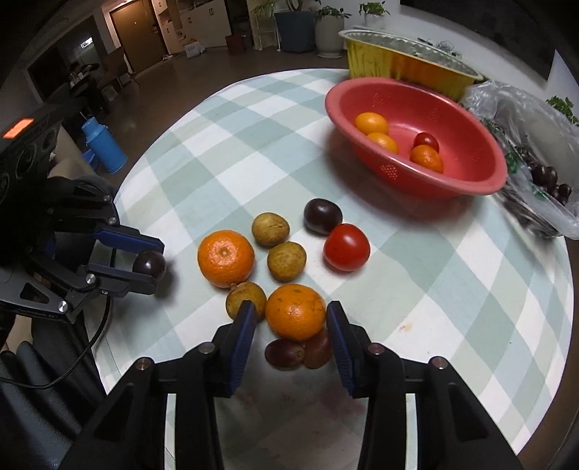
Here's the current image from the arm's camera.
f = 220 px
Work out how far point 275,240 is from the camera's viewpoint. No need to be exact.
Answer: 0.16 m
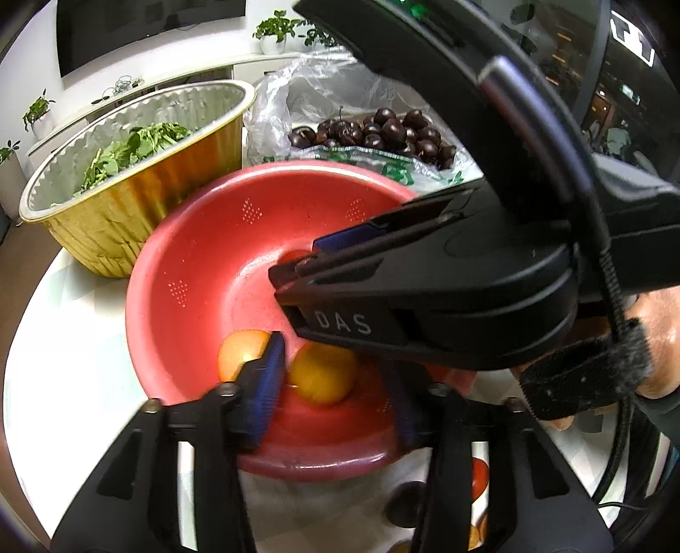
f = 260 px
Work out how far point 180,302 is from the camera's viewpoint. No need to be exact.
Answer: 0.14 m
